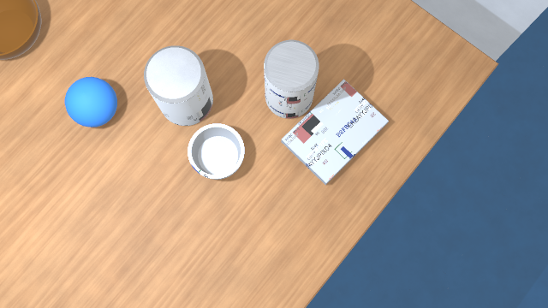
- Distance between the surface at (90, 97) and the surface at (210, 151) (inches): 6.7 inches
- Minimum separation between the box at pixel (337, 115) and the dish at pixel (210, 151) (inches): 2.0 inches
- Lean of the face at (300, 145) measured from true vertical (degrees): 90 degrees
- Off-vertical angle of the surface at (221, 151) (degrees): 90 degrees
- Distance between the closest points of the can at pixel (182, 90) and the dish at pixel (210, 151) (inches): 0.6 inches
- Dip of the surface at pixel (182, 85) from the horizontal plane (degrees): 0 degrees
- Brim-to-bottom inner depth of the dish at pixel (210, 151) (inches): 1.1 inches
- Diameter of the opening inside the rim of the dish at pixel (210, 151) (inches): 2.5 inches
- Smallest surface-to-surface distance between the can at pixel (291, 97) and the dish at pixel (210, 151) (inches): 2.3 inches
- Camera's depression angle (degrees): 77 degrees
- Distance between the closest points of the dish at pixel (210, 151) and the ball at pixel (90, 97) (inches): 4.3 inches
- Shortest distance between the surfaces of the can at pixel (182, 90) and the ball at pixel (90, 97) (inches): 2.0 inches
